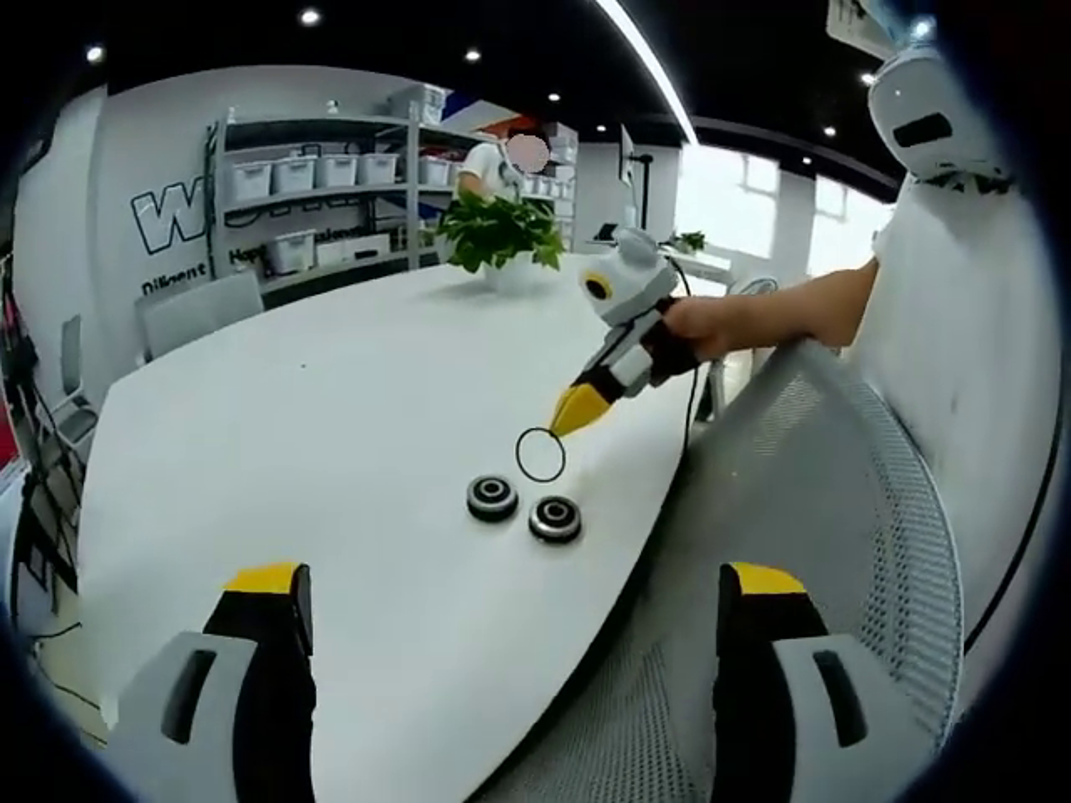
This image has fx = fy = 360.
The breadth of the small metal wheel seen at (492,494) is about 1.7 inches.
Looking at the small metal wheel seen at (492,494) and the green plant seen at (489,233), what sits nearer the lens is the small metal wheel.
